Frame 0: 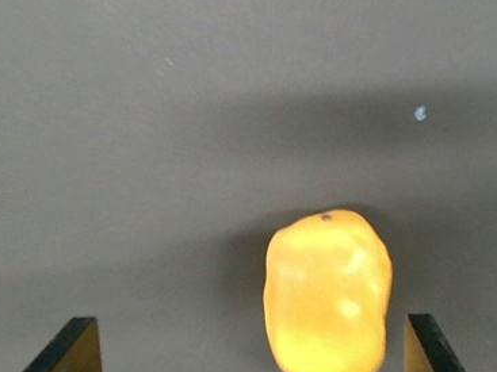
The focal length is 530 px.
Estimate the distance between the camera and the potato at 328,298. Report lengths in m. 0.236
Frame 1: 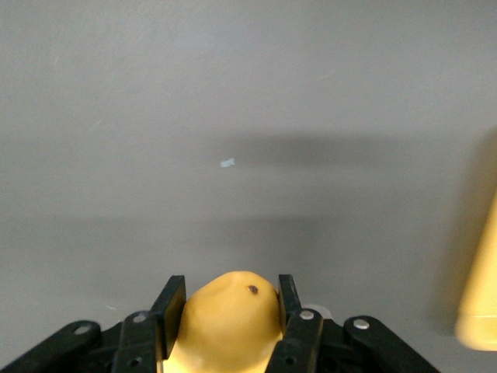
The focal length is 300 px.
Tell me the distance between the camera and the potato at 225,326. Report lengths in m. 0.127
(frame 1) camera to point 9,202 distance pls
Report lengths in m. 0.295
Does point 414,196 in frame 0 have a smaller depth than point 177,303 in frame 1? no
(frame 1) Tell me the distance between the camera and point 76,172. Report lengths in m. 0.287
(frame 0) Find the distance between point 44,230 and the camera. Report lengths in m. 0.286
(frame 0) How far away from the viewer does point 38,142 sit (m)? 0.272
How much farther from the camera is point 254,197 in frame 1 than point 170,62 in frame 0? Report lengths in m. 0.043
